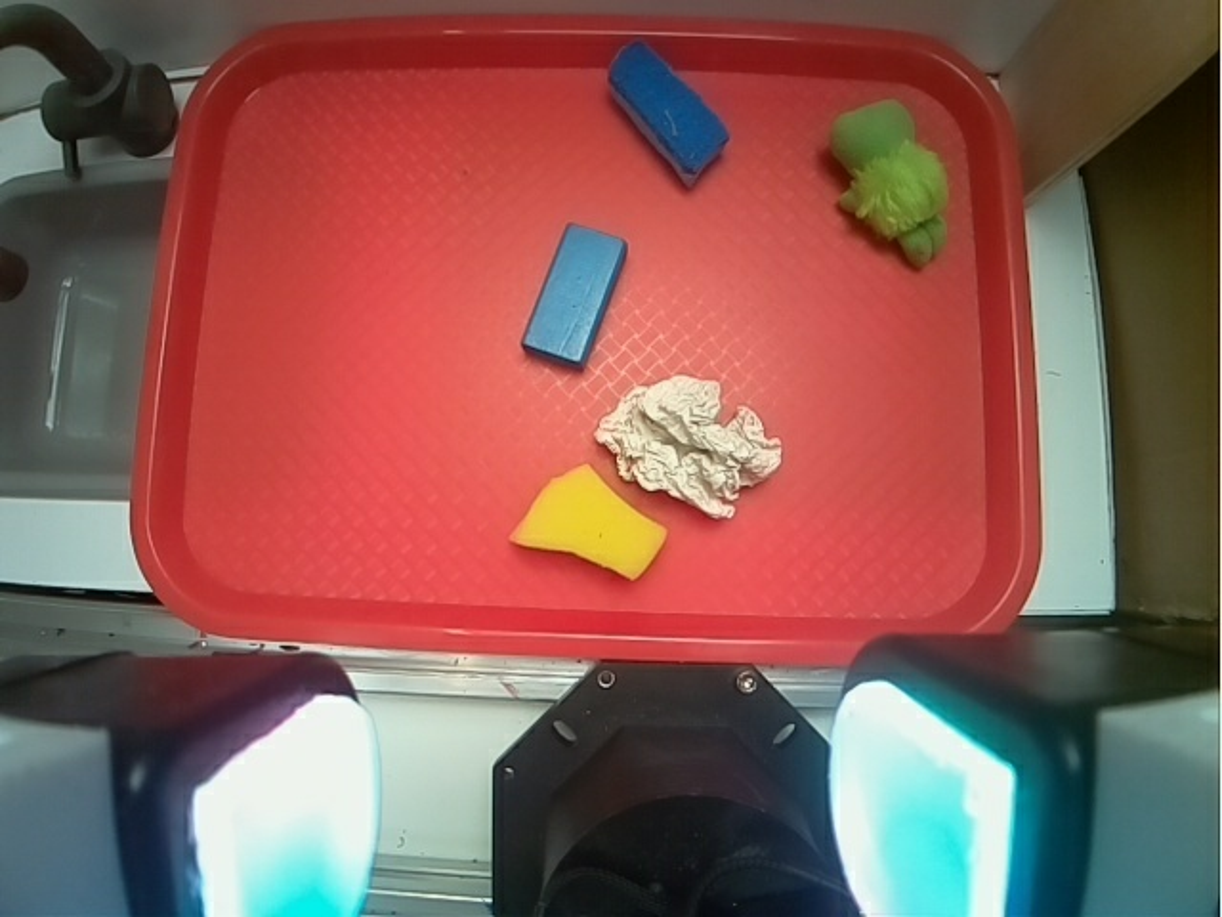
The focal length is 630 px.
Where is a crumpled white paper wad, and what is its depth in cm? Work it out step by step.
Pixel: (688, 446)
Edge pixels: (633, 392), (738, 492)
Size in pixels = √((738 − 633)² + (492 − 392)²) = 145 px
Physical size ≈ 6.7 cm
Distance from the camera = focal length × physical size ÷ size in pixels = 630 × 6.7 ÷ 145 = 29.1 cm
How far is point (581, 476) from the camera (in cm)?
29.1
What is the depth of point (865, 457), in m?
0.299
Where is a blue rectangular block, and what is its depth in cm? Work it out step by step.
Pixel: (575, 291)
Edge pixels: (551, 358), (599, 231)
Size in pixels = √((599 − 551)² + (358 − 231)²) = 136 px
Physical size ≈ 6.6 cm
Distance from the camera = focal length × physical size ÷ size in pixels = 630 × 6.6 ÷ 136 = 30.6 cm
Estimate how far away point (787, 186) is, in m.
0.311
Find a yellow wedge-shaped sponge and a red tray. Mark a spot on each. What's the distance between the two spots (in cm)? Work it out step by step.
Yellow wedge-shaped sponge: at (589, 526), depth ≈ 28.8 cm
Red tray: at (346, 383), depth ≈ 30.8 cm
Gap across the image ≈ 13.7 cm
Depth gap = 30.8 − 28.8 = 2.0 cm
Total distance = √(gap across the image² + depth gap²) = √(13.7² + 2.0²) = 13.8 cm
